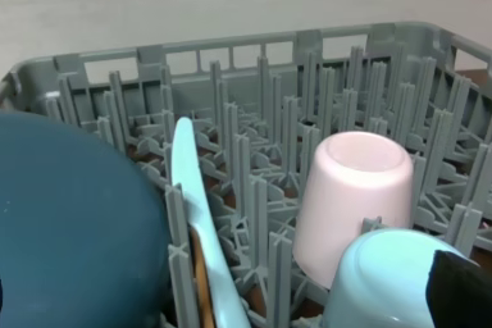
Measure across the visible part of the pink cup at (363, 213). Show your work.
Real size: about 6.4 cm
Endpoints: (302, 198), (409, 225)
Size in the image = sqrt((409 - 302)^2 + (225 - 198)^2) = 110 px
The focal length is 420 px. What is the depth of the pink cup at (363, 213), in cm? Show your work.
Distance from the camera = focal length * real size / size in the image = 420 * 6.4 / 110 = 24.4 cm
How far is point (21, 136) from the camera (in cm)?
26.5
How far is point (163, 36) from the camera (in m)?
0.58
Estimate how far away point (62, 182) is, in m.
0.24
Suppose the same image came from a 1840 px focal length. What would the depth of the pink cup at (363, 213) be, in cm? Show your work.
Distance from the camera = focal length * real size / size in the image = 1840 * 6.4 / 110 = 107.1 cm
